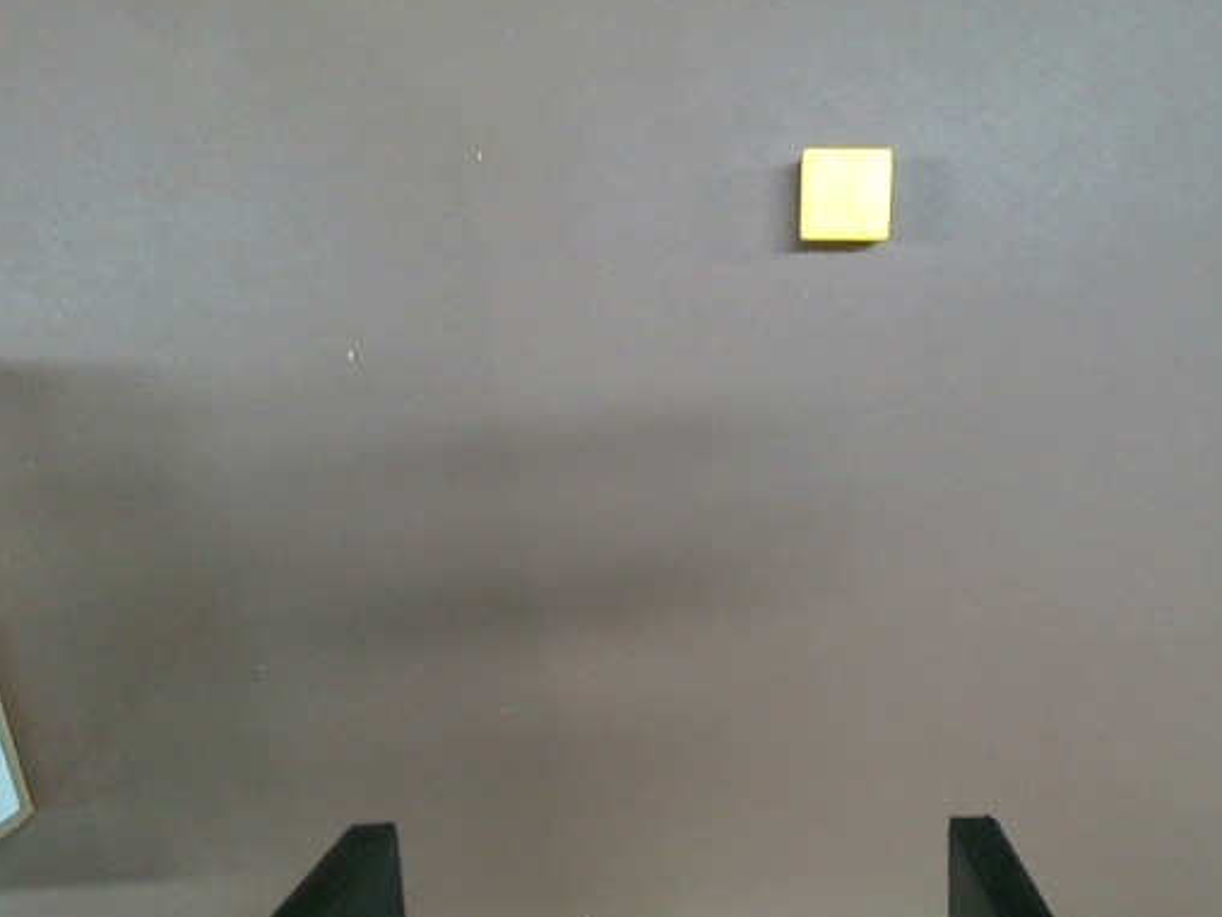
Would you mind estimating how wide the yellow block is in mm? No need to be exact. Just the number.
51
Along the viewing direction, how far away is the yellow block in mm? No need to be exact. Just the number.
536
